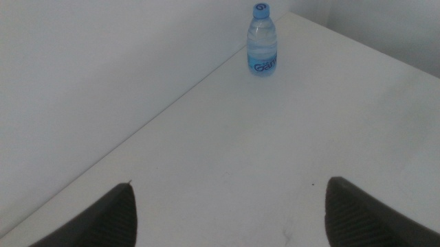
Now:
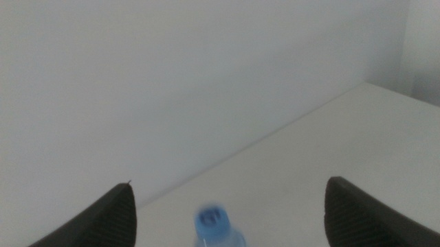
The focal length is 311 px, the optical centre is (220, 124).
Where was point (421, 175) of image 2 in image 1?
[329, 102]
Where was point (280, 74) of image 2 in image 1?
[213, 20]
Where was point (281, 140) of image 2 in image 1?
[219, 79]
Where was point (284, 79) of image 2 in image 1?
[217, 24]
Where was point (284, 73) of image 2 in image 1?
[217, 18]
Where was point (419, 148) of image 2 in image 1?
[330, 78]
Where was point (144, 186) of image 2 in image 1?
[102, 139]
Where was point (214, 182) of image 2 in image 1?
[165, 125]
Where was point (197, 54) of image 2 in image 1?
[133, 16]
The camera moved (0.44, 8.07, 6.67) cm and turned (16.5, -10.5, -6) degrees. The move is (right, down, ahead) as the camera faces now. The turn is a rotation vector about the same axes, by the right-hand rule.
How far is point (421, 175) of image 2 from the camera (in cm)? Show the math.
Same point in image 1: (329, 102)
Lens distortion: small
Without the rotation = (329, 102) rotated by (-16.5, 10.5, 6) degrees = (400, 211)
Parallax in y = 211 − 175 = 36 px
Pixels from centre = 211 − 124 = 87 px
Depth = (focal length × move down − pixels from centre × move ahead) / parallax = (311 × 8.07 − 87 × 6.67) / 36 = (2509.77 − 580.29) / 36 = 1929.48 / 36 = 53.6 cm
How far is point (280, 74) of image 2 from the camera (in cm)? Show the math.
Same point in image 1: (213, 20)
Lens distortion: small
Without the rotation = (213, 20) rotated by (-16.5, 10.5, 6) degrees = (276, 115)
Parallax in y = 115 − 74 = 41 px
Pixels from centre = 115 − 124 = -9 px
Depth = (focal length × move down − pixels from centre × move ahead) / parallax = (311 × 8.07 − (-9) × 6.67) / 41 = (2509.77 − (-60.03)) / 41 = 2569.8 / 41 = 62.7 cm
